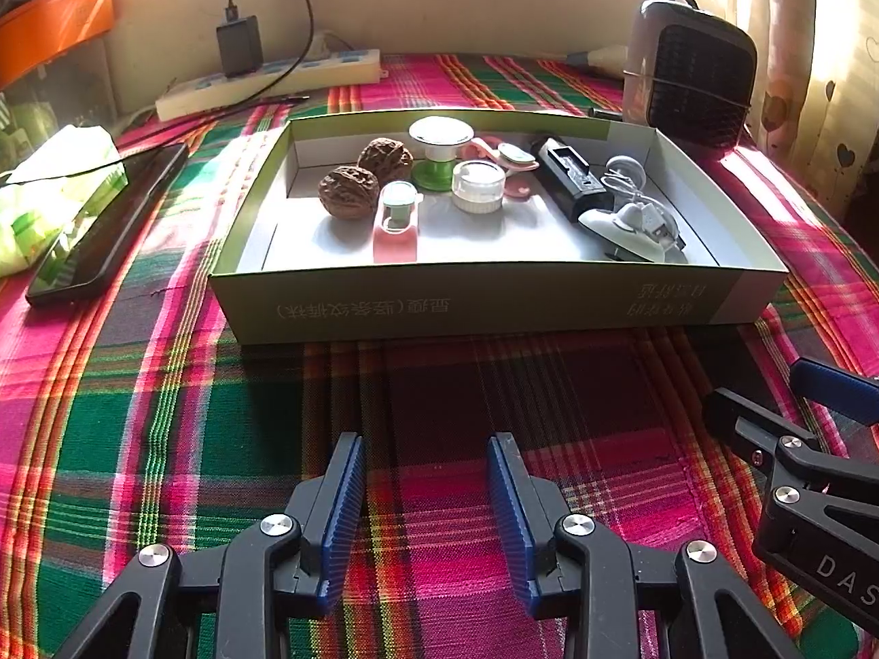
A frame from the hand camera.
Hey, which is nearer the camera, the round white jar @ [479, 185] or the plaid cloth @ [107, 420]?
The plaid cloth is in front.
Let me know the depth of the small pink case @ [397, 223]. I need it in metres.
0.172 m from the camera.
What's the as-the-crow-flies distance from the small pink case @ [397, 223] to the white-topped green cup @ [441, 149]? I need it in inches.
The distance is about 2.5 in.
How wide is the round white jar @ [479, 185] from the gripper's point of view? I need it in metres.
Close to 0.027 m.
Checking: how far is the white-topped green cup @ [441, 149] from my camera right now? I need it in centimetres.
I'd estimate 20.3 cm.
